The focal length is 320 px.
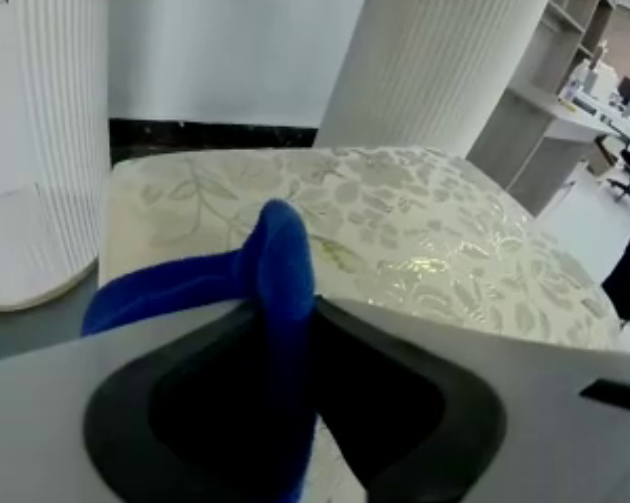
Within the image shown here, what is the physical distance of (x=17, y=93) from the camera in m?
0.218

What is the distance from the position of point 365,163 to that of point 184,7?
653mm

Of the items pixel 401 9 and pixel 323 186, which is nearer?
pixel 323 186

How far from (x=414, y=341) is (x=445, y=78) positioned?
1.432 ft

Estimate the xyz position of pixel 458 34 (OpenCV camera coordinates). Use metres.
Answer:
(0.207, -0.279, 0.348)

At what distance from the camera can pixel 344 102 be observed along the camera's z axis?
50.4cm

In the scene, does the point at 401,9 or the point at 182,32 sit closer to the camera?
the point at 401,9

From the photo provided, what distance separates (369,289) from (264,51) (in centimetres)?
78.1

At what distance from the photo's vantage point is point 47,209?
35.2 cm

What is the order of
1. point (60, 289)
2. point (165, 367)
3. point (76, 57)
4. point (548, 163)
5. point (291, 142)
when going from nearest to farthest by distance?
point (165, 367), point (76, 57), point (60, 289), point (291, 142), point (548, 163)

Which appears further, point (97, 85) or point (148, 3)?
point (148, 3)

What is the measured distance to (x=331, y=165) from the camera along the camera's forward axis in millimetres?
225

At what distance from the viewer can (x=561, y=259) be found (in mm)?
232

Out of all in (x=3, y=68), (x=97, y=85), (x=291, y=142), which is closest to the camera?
(x=3, y=68)

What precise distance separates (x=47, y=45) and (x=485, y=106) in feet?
1.986

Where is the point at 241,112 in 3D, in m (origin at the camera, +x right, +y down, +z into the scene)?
(-0.214, -0.393, 0.838)

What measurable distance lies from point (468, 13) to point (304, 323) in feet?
1.465

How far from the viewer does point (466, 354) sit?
0.263 feet

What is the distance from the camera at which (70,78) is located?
10.72 inches

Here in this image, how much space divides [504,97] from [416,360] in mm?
1156

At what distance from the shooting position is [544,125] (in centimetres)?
83.4

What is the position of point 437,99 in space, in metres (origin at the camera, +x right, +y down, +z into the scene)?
(0.187, -0.212, 0.420)

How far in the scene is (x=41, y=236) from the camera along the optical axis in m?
0.369
